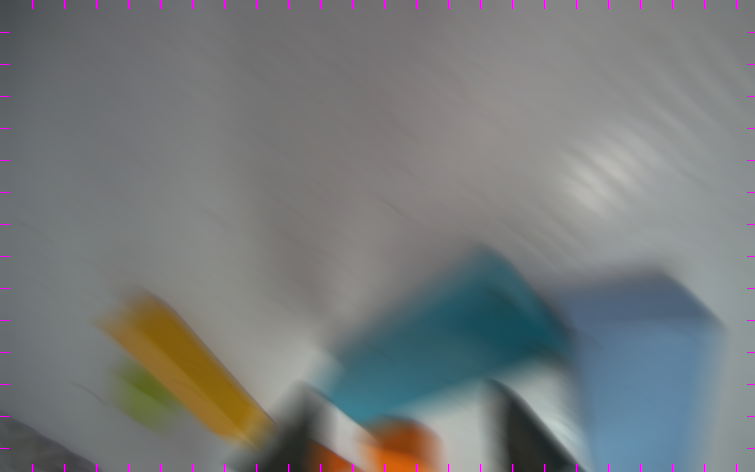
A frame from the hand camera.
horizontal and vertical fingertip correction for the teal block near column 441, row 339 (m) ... 0.011 right and 0.027 up
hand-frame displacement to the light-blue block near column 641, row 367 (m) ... 0.059 right, 0.032 up and 0.015 back
